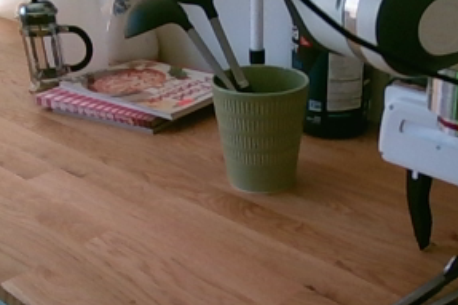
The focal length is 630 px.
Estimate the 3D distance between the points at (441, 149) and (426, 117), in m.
0.04
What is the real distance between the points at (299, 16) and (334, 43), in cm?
4.9
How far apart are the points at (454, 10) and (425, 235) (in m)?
0.28
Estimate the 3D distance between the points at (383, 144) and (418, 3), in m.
0.23
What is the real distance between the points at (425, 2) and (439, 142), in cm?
18.7
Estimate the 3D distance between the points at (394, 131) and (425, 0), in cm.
20.9
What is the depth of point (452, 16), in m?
0.48
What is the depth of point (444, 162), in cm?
62.7
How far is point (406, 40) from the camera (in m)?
0.47
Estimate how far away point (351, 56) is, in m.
0.54
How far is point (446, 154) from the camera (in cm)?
62.2
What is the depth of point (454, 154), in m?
0.61
